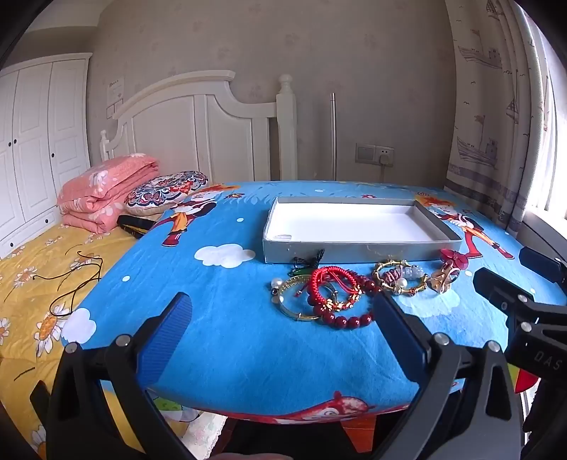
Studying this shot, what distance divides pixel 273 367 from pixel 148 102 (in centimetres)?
144.8

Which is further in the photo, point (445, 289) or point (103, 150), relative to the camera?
point (103, 150)

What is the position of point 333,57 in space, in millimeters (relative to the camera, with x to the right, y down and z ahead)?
(226, -775, 714)

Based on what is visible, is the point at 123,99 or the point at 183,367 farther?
the point at 123,99

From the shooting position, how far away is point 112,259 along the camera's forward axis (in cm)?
57.9

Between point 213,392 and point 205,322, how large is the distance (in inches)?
3.04

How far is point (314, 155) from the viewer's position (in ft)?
3.093

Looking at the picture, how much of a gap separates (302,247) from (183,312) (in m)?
0.182

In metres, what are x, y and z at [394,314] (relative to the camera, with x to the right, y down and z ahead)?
(0.048, 0.035, 0.081)

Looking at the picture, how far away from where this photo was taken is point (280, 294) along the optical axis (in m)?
0.224

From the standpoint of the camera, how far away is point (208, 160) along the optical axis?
3.415ft

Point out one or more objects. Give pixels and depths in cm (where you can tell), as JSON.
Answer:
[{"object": "yellow sheet", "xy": [43, 269]}, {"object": "folded pink quilt", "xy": [102, 191], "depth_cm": 74.2}, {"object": "white wardrobe", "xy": [35, 142]}, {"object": "shallow grey box", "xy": [362, 251], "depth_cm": 26.0}, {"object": "patterned cushion", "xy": [166, 191], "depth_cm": 70.0}, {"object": "pearl", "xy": [400, 279], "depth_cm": 21.9}]

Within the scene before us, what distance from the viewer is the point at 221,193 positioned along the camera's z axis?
21.10 inches

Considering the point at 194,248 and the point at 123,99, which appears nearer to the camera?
the point at 194,248

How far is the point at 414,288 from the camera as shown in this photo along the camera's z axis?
0.207 m

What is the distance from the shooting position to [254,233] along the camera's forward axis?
35.6cm

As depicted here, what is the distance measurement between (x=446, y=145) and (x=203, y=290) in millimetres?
1084

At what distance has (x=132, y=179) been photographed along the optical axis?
3.096 ft
